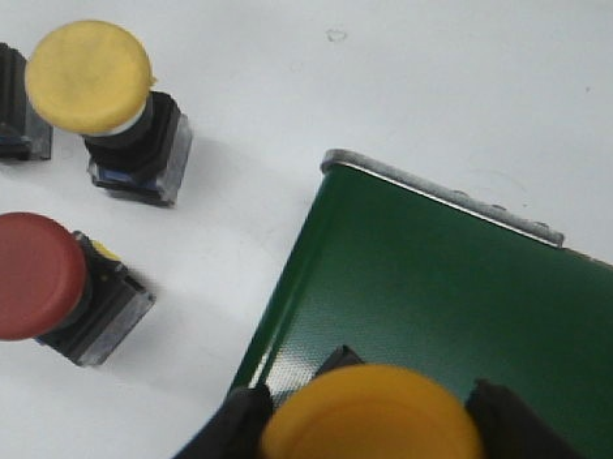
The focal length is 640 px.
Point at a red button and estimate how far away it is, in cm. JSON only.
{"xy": [18, 267], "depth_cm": 18.5}
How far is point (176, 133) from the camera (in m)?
0.25
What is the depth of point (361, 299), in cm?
19.5
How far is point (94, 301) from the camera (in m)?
0.22
